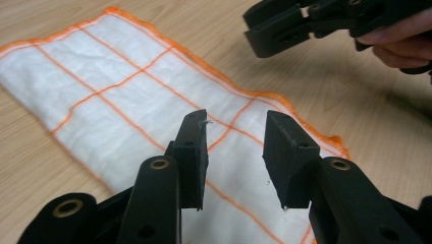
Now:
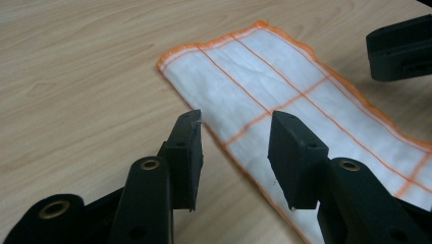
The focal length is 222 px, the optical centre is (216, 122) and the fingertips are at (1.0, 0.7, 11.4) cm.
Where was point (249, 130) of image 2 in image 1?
[73, 114]
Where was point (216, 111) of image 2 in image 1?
[40, 102]
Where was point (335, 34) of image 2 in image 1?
[194, 8]
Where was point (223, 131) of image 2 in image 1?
[49, 120]
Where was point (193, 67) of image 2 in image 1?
[18, 63]
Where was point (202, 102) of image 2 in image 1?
[29, 96]
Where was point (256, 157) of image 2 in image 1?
[77, 137]
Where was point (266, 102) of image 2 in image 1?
[96, 83]
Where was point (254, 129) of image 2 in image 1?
[76, 111]
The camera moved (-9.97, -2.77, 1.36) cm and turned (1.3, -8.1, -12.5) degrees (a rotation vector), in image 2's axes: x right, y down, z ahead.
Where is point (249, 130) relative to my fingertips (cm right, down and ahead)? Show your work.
Match in image 1: (73, 114)
Lens distortion: small
With the camera's turn undone = (73, 114) rotated by (-1.3, 8.1, 12.5) degrees = (118, 94)
Disparity in x = 118 − 249 = -131 px
Pixels from centre = 118 − 216 = -98 px
Depth = (focal length × move right − pixels from centre × move ahead) / disparity = (222 × (-9.97) − (-98) × 1.36) / (-131) = (-2213.34 − (-133.28)) / (-131) = -2080.06 / (-131) = 15.9 cm
Right of the camera = (x − centre x) × depth / focal length = (249 − 216) × 15.9 / 222 = 2.4 cm
Down from the camera = (y − centre y) × depth / focal length = (130 − 122) × 15.9 / 222 = 0.6 cm
Offset = (right, down, depth) − fingertips = (2.4, 0.6, 15.9) − (1.0, 0.7, 11.4) = (1.4, -0.1, 4.5) cm
Between the fingers? no
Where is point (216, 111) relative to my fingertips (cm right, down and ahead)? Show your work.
Match in image 1: (40, 102)
Lens distortion: small
With the camera's turn undone = (40, 102) rotated by (-1.3, 8.1, 12.5) degrees = (93, 78)
Disparity in x = 93 − 216 = -123 px
Pixels from centre = 93 − 216 = -123 px
Depth = (focal length × move right − pixels from centre × move ahead) / disparity = (222 × (-9.97) − (-123) × 1.36) / (-123) = (-2213.34 − (-167.28)) / (-123) = -2046.06 / (-123) = 16.6 cm
Right of the camera = (x − centre x) × depth / focal length = (216 − 216) × 16.6 / 222 = 0.0 cm
Down from the camera = (y − centre y) × depth / focal length = (111 − 122) × 16.6 / 222 = -0.8 cm
Offset = (right, down, depth) − fingertips = (0.0, -0.8, 16.6) − (1.0, 0.7, 11.4) = (-1.0, -1.5, 5.2) cm
Between the fingers? no
